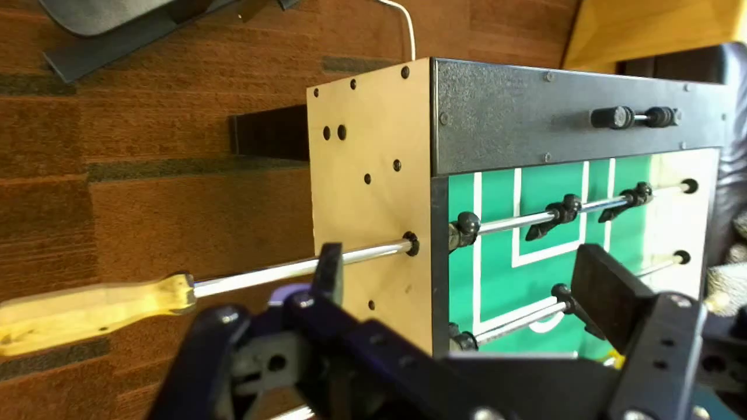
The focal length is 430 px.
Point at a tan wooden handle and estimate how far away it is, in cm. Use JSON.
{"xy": [48, 319], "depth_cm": 29.1}
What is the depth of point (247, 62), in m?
1.216
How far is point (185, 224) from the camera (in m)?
1.188
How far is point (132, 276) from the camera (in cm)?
114.0
